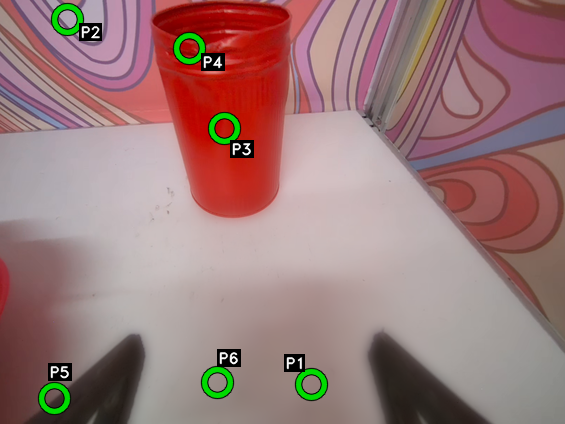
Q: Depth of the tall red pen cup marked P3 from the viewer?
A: Roughly 0.177 m
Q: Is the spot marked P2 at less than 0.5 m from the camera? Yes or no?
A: Yes
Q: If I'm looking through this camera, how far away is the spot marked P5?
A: Roughly 0.136 m
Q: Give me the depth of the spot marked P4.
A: Roughly 0.139 m
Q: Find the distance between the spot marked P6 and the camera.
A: Roughly 0.156 m
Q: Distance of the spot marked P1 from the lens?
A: Roughly 0.163 m
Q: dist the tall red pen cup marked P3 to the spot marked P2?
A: Roughly 0.315 m
